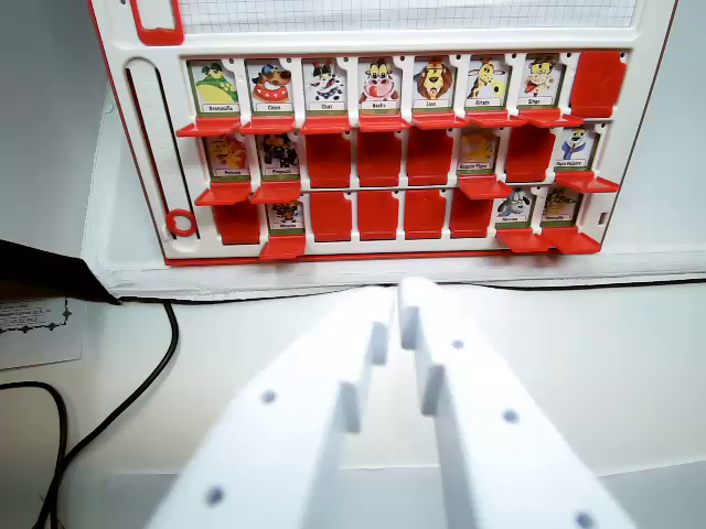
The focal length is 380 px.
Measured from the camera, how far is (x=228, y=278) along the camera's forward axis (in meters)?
0.277

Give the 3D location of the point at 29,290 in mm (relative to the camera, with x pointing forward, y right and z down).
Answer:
(281, -240, 30)

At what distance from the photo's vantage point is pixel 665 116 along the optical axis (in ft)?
0.970

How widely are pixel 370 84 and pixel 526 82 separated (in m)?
0.093

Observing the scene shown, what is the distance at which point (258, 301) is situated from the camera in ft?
0.939

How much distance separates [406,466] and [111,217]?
0.273 meters

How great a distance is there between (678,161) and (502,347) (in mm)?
205

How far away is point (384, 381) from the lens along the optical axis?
0.850 ft

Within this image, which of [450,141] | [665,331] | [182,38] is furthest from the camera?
[665,331]

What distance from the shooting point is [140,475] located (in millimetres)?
230

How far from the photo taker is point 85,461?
233mm

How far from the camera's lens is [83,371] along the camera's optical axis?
0.848ft

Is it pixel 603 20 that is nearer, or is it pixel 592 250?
pixel 603 20

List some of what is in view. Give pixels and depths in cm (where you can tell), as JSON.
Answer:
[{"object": "black cable", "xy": [154, 375]}, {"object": "paper label", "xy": [40, 328], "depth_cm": 27.1}]

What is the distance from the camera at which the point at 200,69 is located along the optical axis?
0.705 ft

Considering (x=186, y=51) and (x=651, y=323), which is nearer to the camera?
(x=186, y=51)

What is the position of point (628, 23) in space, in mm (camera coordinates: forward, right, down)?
(209, 151, -126)
